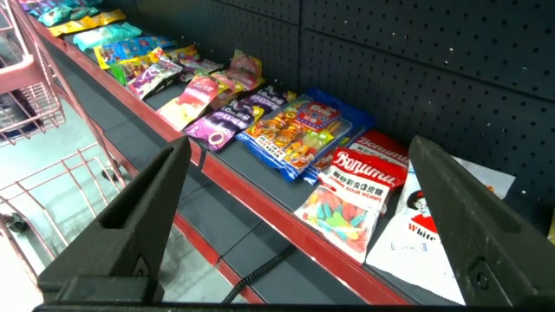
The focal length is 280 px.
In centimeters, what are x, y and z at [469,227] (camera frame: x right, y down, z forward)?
(5.9, 2.1, 8.8)

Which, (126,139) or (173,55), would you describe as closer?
(173,55)

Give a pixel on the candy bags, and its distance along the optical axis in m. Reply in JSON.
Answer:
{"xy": [298, 130], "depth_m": 0.565}

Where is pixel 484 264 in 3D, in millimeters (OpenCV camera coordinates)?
(58, 30, 81)

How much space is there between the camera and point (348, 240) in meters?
0.422

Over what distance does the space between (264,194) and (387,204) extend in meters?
0.201

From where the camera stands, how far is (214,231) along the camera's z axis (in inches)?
35.78

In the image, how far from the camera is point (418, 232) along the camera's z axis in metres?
0.404

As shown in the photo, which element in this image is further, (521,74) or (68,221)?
(68,221)

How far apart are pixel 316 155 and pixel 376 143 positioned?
13.5cm

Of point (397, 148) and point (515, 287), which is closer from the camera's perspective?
point (515, 287)

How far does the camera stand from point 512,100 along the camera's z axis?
435mm

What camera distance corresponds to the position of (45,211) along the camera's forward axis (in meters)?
1.049

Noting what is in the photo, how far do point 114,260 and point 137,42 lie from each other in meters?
1.031

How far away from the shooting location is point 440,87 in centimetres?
49.0

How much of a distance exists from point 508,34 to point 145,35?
1087 millimetres

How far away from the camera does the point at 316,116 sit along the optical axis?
0.593 m

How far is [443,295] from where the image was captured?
0.366 metres
